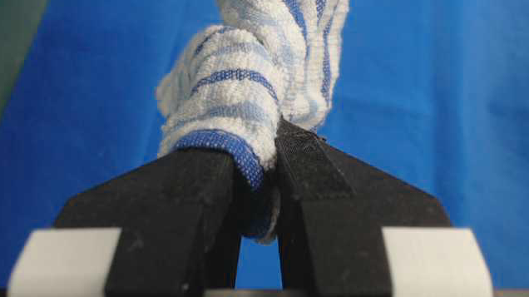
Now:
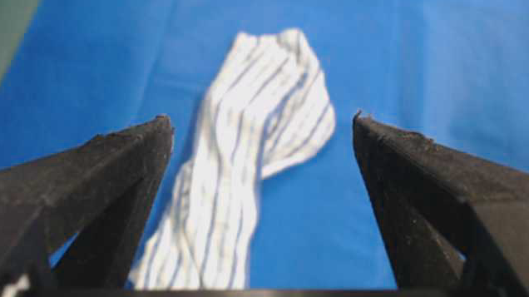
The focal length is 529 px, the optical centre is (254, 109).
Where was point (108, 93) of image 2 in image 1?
[125, 84]
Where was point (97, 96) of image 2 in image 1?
[114, 88]
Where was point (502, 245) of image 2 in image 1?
on the gripper
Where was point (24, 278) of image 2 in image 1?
on the gripper
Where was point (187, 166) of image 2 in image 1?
hidden
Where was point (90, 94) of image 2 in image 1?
[106, 86]
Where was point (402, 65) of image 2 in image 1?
[435, 39]
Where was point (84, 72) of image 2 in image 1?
[99, 64]
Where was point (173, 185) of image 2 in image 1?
hidden
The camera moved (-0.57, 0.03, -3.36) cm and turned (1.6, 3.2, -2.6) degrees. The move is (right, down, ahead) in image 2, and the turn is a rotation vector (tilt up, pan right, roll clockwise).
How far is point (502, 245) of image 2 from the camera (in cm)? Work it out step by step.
Match in image 1: it moves with the camera, so can't triangulate
Estimated depth: about 8.7 cm
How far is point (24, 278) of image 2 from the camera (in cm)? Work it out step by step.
Match in image 1: it moves with the camera, so can't triangulate
Estimated depth: about 8.8 cm
